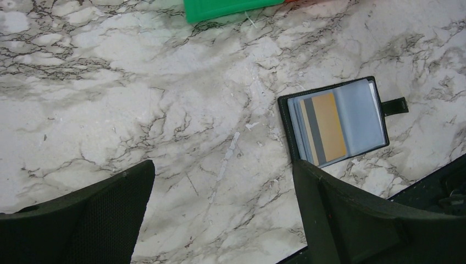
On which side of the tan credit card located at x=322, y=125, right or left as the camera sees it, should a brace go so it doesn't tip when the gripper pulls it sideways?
left
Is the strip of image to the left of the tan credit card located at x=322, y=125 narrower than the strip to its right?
no
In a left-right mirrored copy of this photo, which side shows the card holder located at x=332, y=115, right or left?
left
